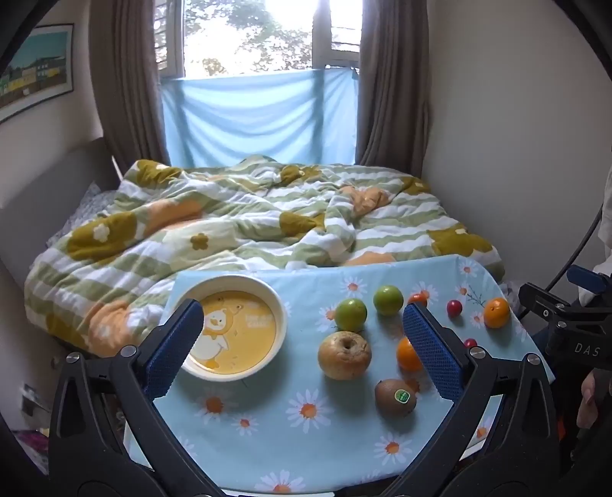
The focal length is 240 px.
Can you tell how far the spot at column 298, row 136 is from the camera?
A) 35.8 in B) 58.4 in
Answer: B
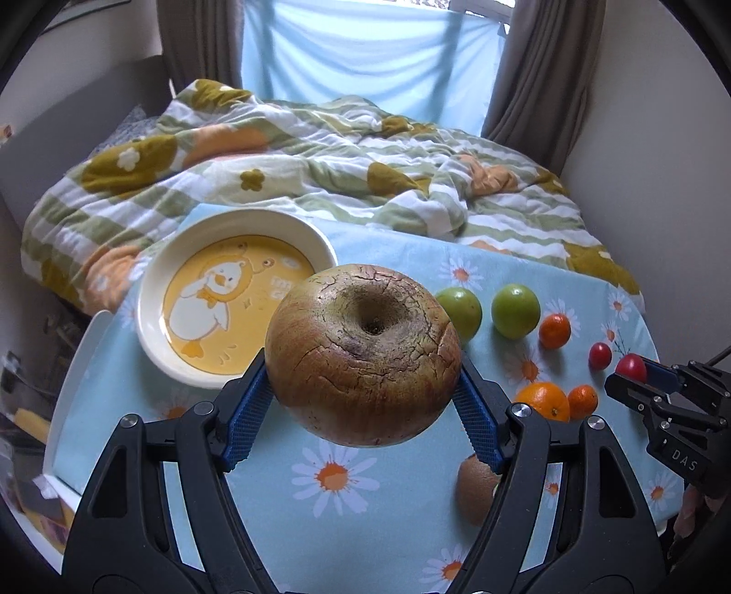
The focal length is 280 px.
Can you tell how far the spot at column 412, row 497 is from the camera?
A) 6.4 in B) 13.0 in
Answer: A
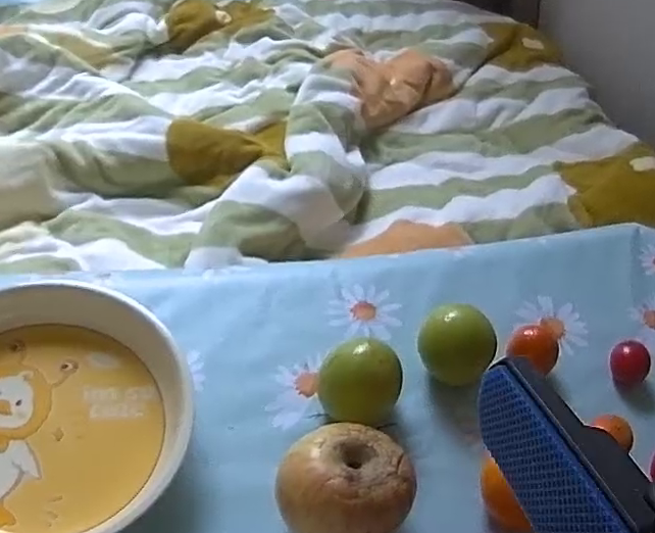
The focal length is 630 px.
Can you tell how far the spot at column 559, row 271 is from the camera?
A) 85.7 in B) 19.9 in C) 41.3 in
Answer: B
